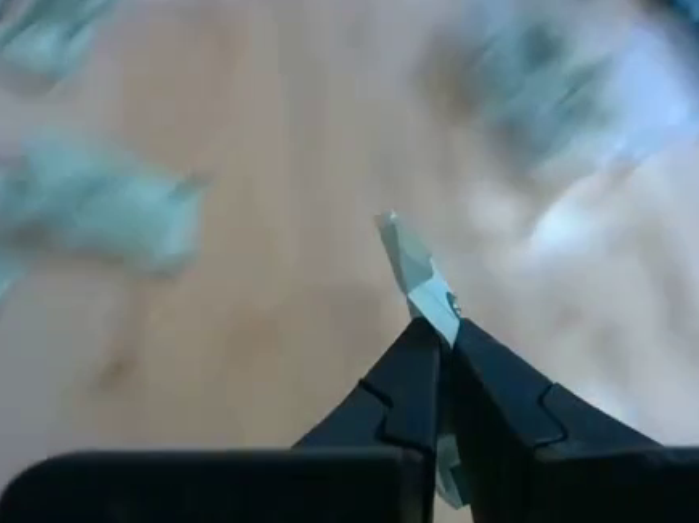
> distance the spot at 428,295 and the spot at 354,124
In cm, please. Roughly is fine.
15 centimeters
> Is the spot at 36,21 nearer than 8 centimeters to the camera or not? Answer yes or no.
no
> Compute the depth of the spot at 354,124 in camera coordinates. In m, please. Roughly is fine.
0.24 meters
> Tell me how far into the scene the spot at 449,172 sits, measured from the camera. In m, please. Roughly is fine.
0.25 meters
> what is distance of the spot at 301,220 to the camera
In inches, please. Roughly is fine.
8 inches
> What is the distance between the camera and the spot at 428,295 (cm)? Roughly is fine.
10 centimeters
